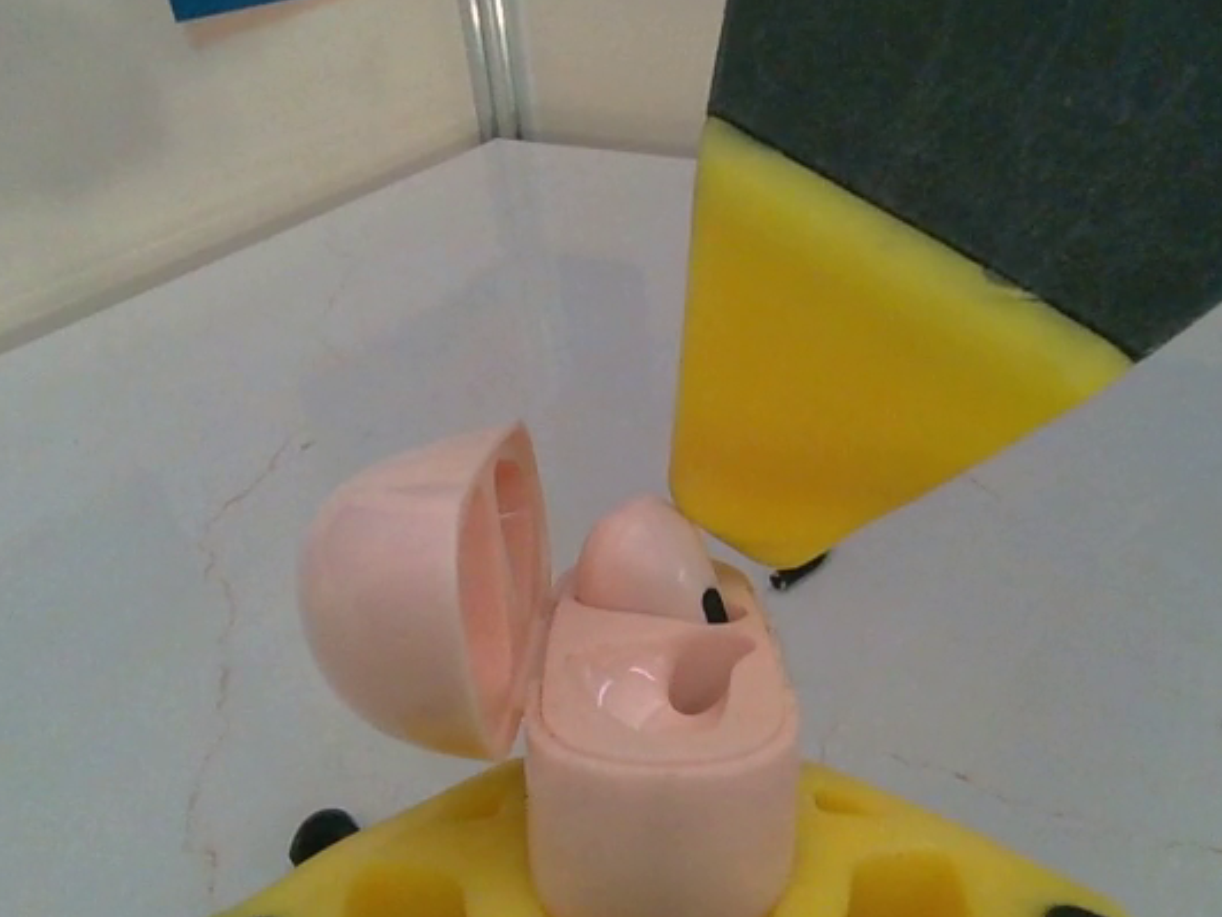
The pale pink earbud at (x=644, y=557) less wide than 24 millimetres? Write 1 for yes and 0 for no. 1
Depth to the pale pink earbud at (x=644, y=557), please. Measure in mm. 83 millimetres.
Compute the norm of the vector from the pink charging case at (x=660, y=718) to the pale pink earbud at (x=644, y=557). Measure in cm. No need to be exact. 2 centimetres.
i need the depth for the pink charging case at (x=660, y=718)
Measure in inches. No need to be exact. 3 inches.
